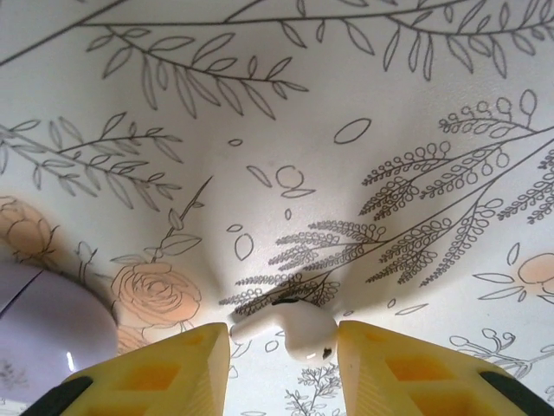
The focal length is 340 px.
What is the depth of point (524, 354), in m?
0.102
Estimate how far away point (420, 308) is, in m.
0.095
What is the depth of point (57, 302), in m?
0.087
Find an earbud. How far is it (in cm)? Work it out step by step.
Pixel: (310, 328)
Edges: (250, 315), (336, 342)
Apparent span = √((336 - 250)² + (342 - 315)²) = 90 px
True span ≈ 2.6 cm
Depth = focal length · true span / apparent span = 340 · 2.6 / 90 = 9.8 cm
